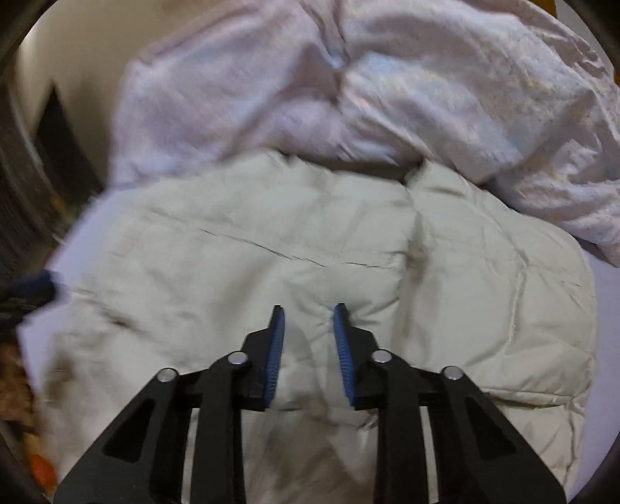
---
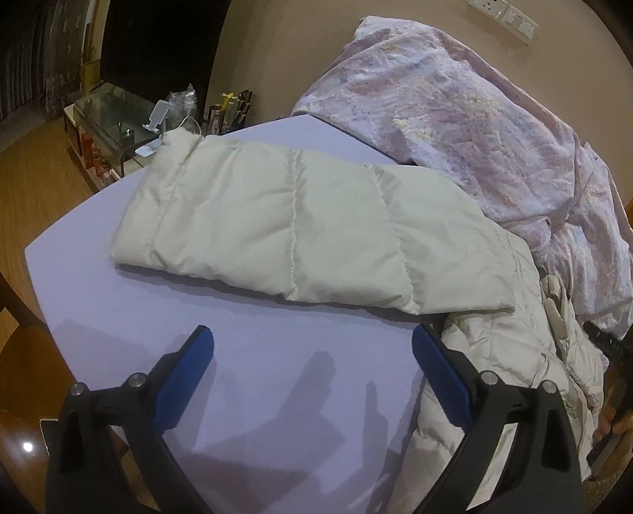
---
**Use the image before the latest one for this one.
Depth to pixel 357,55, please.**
Pixel 357,55 sits about 23.7 cm away.

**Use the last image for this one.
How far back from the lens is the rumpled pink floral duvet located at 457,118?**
Its depth is about 33.4 cm.

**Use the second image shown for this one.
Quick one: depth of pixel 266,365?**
It's about 13.9 cm away.

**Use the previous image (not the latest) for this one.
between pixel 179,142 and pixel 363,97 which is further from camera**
Pixel 179,142 is further.

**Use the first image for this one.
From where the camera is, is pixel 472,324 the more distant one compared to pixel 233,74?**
No

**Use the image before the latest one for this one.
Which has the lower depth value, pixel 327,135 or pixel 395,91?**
Pixel 395,91 is closest.

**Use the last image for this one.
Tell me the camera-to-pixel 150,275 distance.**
It's roughly 14.4 cm from the lens.

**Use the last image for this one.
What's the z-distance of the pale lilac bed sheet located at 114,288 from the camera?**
Depth: 12.8 cm.

